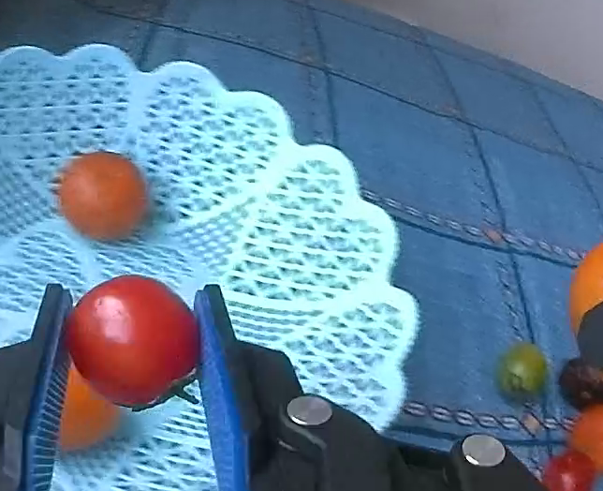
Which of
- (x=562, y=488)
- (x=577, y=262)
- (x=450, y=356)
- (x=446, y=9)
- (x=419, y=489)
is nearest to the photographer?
(x=419, y=489)

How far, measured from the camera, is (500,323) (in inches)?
12.56

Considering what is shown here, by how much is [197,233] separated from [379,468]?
20.1 cm

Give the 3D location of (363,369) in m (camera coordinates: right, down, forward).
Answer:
(0.024, 0.045, 0.209)

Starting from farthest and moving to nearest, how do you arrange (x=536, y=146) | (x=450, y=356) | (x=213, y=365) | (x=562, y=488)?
(x=536, y=146), (x=450, y=356), (x=562, y=488), (x=213, y=365)

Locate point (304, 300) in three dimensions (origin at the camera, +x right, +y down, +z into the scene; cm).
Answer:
(0.2, 2.3, 24.6)

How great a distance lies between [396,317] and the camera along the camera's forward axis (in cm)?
21.6

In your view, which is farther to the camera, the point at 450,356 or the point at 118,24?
the point at 118,24

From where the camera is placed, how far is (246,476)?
78 millimetres

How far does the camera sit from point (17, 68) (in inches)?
8.77

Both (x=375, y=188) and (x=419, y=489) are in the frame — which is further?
(x=375, y=188)

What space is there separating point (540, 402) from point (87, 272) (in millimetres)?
244

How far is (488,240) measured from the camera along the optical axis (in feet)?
1.184

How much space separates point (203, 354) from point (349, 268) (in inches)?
5.40

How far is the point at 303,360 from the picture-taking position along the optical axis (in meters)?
0.226

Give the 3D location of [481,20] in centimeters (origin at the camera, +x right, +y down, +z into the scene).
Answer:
(42.9, -47.3, 118.9)

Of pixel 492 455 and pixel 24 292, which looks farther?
pixel 24 292

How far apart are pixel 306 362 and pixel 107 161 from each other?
4.58 inches

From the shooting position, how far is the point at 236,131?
0.270 m

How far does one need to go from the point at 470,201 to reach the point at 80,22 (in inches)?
11.22

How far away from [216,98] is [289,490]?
0.219 m

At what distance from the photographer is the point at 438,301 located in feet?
1.013

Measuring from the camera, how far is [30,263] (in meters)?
0.221
